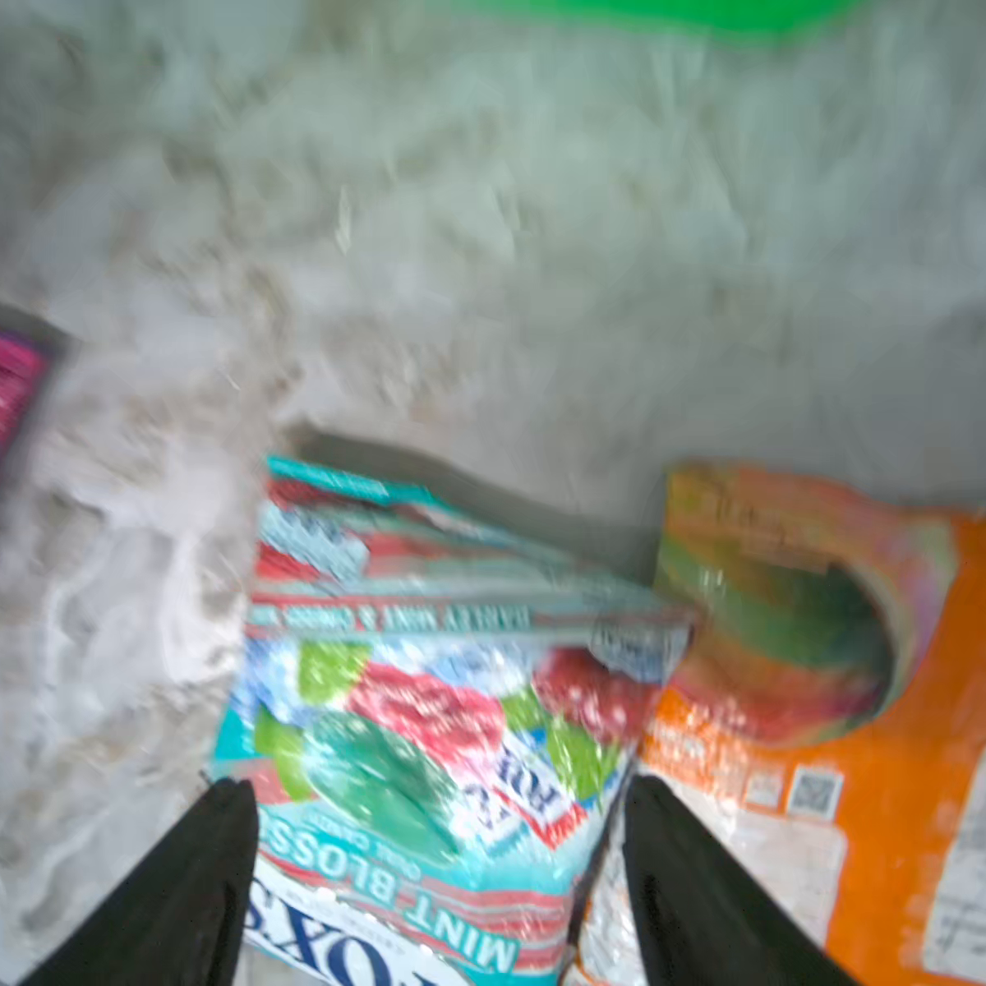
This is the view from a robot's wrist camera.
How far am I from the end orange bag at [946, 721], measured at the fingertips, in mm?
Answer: About 127 mm from the end orange bag at [946, 721].
